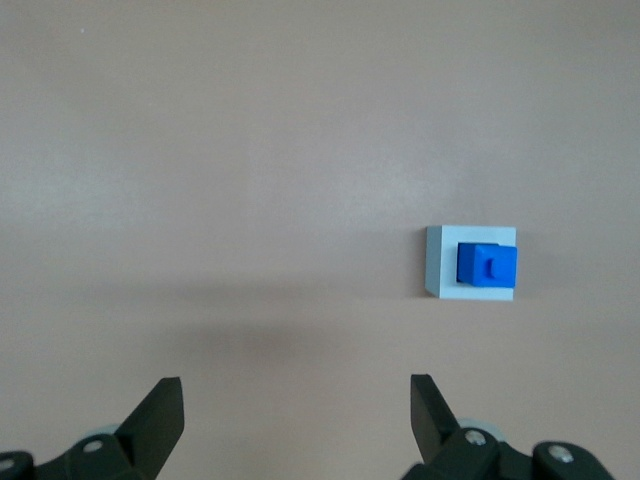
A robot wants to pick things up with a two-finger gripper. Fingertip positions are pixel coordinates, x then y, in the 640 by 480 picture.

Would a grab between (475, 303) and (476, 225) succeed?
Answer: Yes

